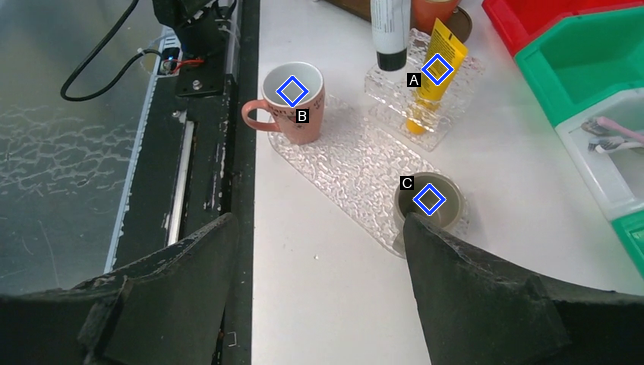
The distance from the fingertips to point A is 24.2 centimetres.
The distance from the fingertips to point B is 27.3 centimetres.
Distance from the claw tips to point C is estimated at 23.3 centimetres.
